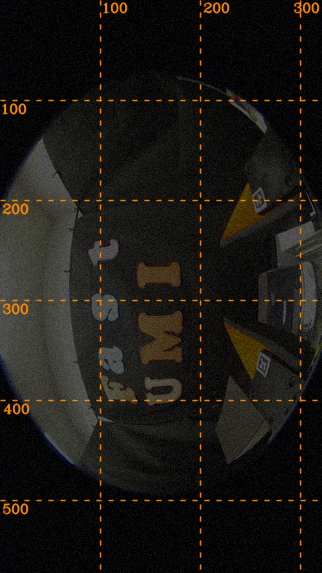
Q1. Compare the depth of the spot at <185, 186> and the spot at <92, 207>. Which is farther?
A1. spot at <92, 207>

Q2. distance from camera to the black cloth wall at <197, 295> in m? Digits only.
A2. 0.967

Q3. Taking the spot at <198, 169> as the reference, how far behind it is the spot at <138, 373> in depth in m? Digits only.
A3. 0.159

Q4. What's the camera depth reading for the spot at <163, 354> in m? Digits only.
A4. 0.928

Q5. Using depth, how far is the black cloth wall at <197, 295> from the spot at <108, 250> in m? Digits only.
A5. 0.809

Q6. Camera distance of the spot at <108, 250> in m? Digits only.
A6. 0.997

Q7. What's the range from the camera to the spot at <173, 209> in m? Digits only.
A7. 0.993

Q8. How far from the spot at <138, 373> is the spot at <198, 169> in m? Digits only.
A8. 1.561

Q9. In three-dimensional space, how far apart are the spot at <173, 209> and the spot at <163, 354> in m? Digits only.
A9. 1.065

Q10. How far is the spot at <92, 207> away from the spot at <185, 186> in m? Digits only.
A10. 0.937

